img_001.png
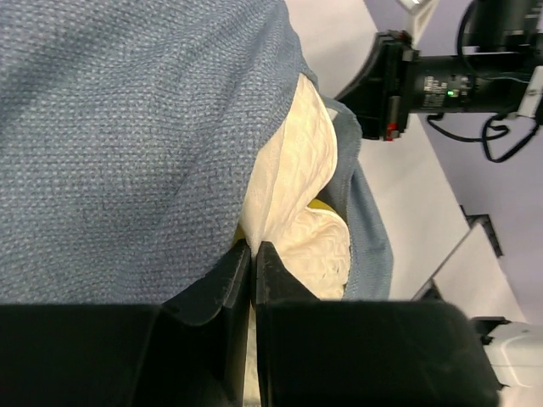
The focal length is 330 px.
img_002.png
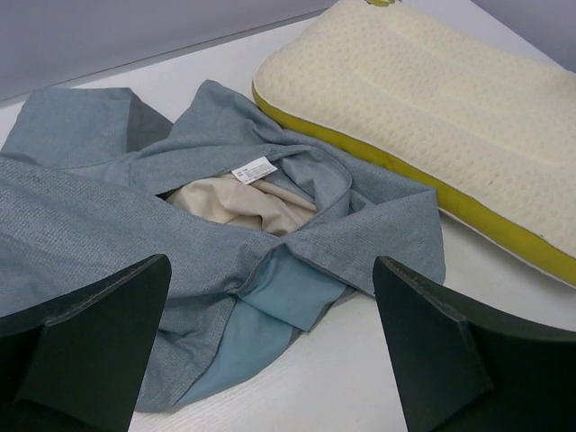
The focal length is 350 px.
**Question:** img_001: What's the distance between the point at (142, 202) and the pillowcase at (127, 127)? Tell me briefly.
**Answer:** About 44 millimeters apart.

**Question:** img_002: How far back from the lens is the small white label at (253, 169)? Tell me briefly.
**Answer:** 434 millimeters, roughly.

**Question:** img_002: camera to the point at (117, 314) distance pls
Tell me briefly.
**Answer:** 104 millimeters from the camera.

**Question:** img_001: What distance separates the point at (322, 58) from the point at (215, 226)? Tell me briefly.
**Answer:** About 431 millimeters, straight-line.

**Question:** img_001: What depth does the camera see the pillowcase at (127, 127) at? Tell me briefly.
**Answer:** Close to 190 millimeters.

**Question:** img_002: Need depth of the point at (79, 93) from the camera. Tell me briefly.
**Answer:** Close to 512 millimeters.

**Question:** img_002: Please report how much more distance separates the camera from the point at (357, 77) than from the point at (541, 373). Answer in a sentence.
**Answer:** It's 428 millimeters farther away.

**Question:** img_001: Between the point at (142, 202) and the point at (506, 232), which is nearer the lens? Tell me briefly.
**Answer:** The point at (142, 202), by the look of it.

